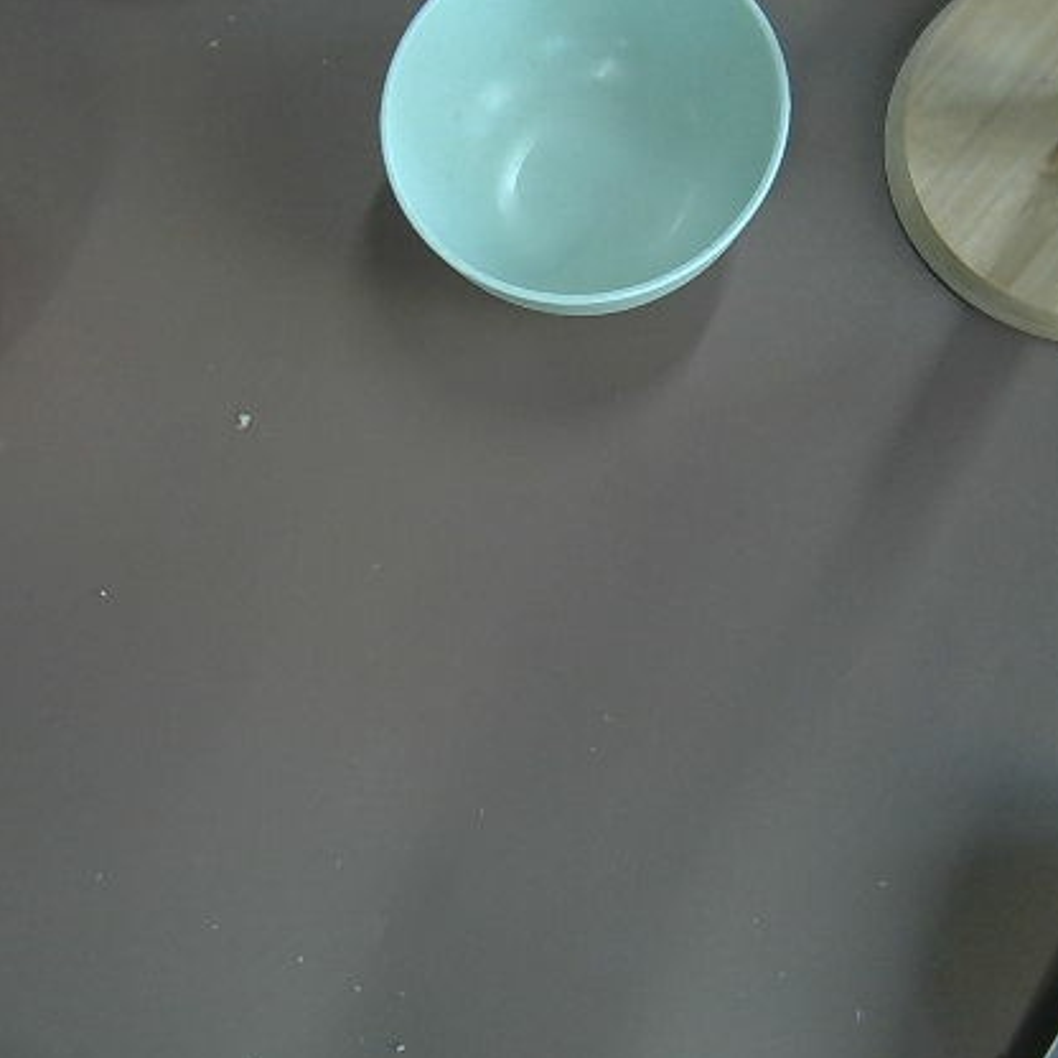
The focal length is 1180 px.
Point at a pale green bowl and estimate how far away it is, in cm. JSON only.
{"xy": [586, 113], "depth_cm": 43.6}
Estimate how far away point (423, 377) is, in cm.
43.7
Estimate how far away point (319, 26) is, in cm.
46.5
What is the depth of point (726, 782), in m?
0.402
